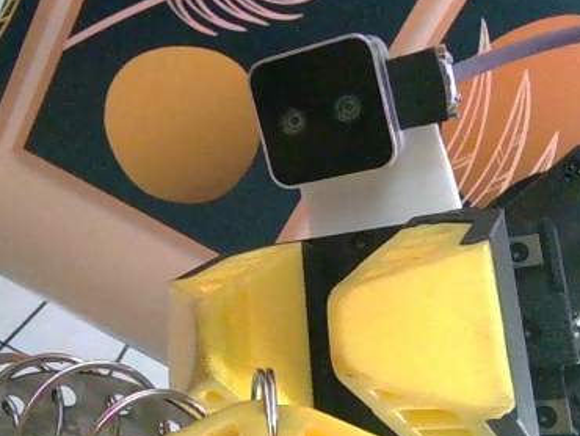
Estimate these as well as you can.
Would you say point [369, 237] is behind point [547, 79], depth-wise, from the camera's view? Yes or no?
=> no
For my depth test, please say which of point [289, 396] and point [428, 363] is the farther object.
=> As for point [289, 396] and point [428, 363], the farther away is point [289, 396].
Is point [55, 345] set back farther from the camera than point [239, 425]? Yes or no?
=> yes
